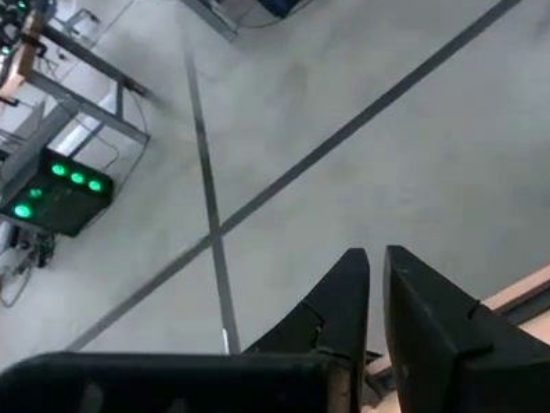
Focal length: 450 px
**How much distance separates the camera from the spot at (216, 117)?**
105.4 inches

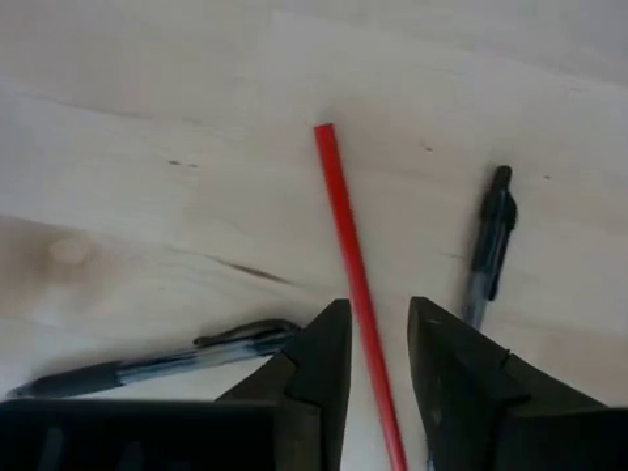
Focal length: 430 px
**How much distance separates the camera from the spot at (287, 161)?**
6.3 inches

